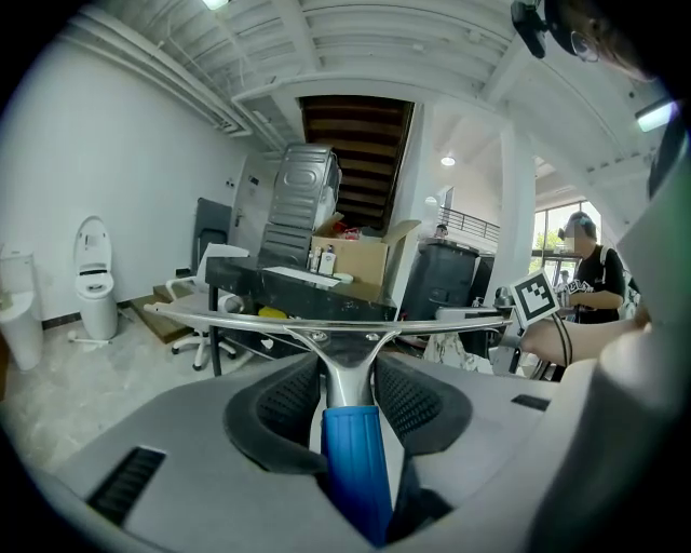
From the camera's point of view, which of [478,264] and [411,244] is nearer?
[411,244]

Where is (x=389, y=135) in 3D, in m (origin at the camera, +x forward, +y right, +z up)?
(1.614, 0.545, 1.738)

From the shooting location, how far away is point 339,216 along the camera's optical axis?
1321mm

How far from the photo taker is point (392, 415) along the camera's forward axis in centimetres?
7.5

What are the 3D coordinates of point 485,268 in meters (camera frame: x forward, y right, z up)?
(1.423, 1.494, 0.078)

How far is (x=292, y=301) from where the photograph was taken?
696 millimetres

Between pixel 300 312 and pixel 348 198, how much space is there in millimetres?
2446

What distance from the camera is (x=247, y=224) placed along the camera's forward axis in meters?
3.004

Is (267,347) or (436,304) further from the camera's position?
(436,304)

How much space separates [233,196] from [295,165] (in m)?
1.890

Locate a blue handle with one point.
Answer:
[353,459]

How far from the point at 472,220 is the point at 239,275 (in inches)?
253.16

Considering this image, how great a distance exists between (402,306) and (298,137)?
3061mm

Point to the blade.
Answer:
(323,321)

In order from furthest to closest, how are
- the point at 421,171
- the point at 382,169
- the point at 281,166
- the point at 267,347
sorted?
the point at 382,169
the point at 281,166
the point at 421,171
the point at 267,347

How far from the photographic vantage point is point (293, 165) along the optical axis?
1.376 m

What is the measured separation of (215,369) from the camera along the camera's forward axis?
0.874m

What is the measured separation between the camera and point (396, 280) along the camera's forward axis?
52.77 inches

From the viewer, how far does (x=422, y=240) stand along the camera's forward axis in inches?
60.22
